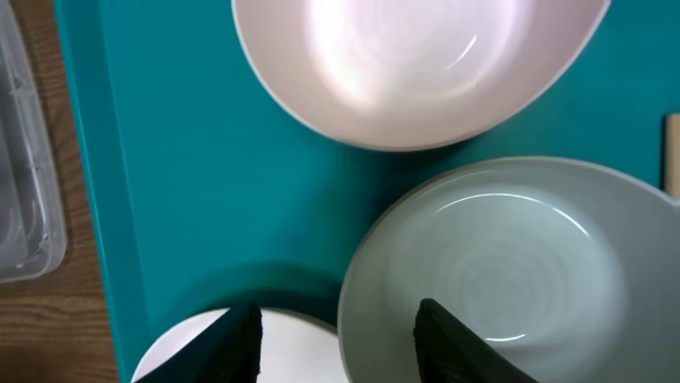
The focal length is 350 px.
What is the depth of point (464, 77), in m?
0.15
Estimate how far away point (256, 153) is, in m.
0.18
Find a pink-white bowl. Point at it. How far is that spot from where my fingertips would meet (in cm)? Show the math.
Where the fingertips would meet: at (336, 316), depth ≈ 9.5 cm
Pink-white bowl: at (404, 64), depth ≈ 15.2 cm
Ahead = object depth - fingertip depth = 15.2 - 9.5 = 5.7 cm
Right of the fingertips ≈ 3.0 cm
Down from the fingertips ≈ -9.0 cm
Total distance = √(ahead² + right² + down²) = √(5.7² + 3.0² + (-9.0)²) = 11.1 cm
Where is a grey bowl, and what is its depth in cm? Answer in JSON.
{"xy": [510, 265], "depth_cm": 14.7}
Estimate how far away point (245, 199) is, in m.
0.19
